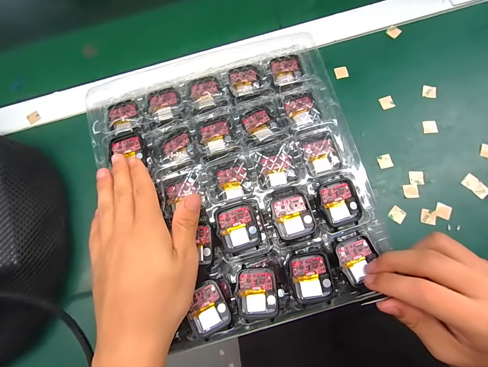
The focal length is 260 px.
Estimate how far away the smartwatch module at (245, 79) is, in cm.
29.7
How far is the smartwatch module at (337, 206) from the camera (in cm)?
25.0
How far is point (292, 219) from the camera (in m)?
0.24
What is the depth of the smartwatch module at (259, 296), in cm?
23.5
